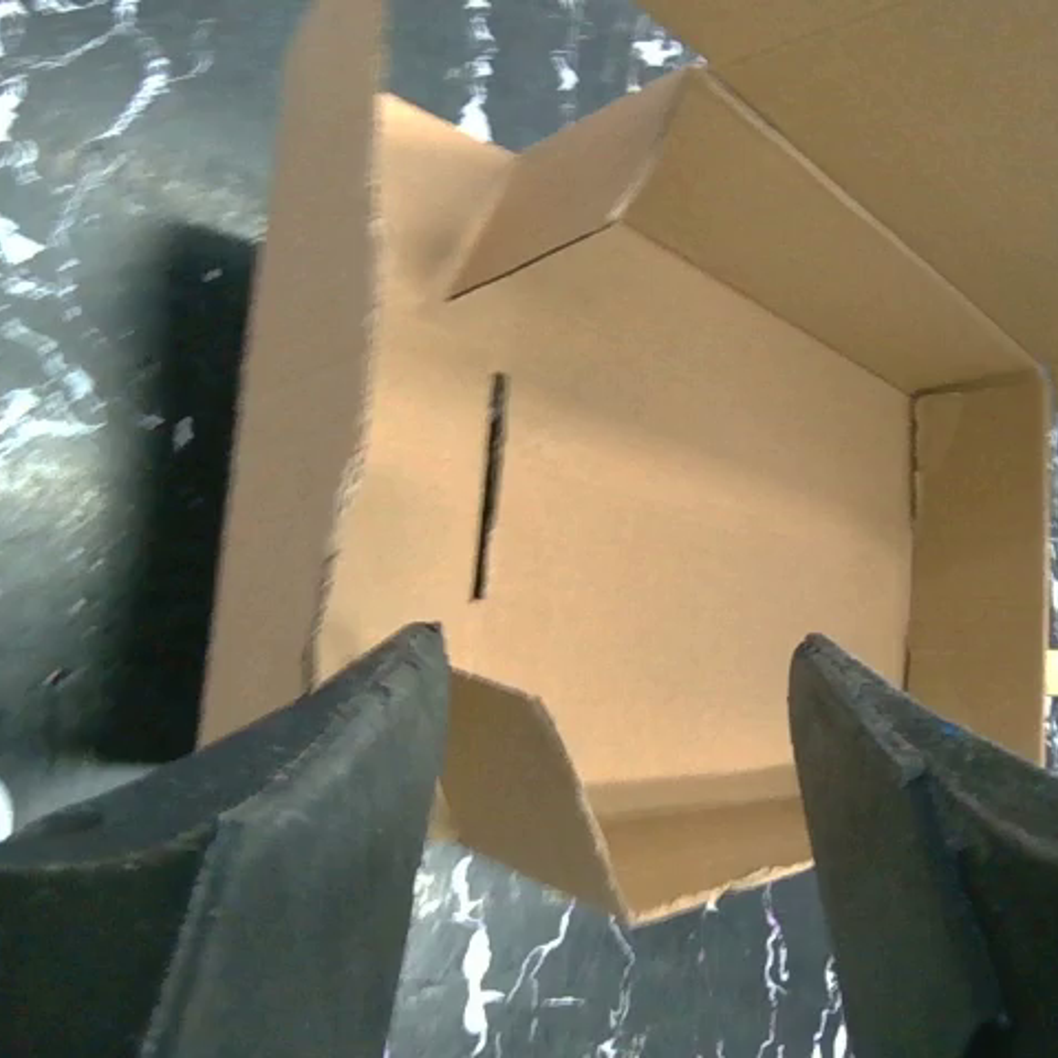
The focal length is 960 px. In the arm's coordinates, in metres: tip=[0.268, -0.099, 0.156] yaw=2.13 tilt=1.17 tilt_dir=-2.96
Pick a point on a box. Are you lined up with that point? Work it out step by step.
Box: at (655, 450)
Going straight down, the gripper lands at: (268, 664)
Gap right in the image ≈ 0.115 m
Gap up in the image ≈ 0.072 m
Image right, in the arm's axes = (cos(yaw), sin(yaw)) = (cos(2.13), sin(2.13)) = (-0.531, 0.848)
Image up, in the arm's axes = (-sin(yaw), cos(yaw)) = (-0.848, -0.531)
Move = gap right × image right + gap up × image up = 0.115 × (-0.531, 0.848) + 0.072 × (-0.848, -0.531) = (-0.122, 0.059) m
New position = tip + move = (0.268, -0.099) + (-0.122, 0.059) = (0.146, -0.040) m
Distance to move = √((-0.122)² + 0.059²) = 0.136 m
Lined up (within 0.02 m)? 0.136 ≥ 0.02, so no
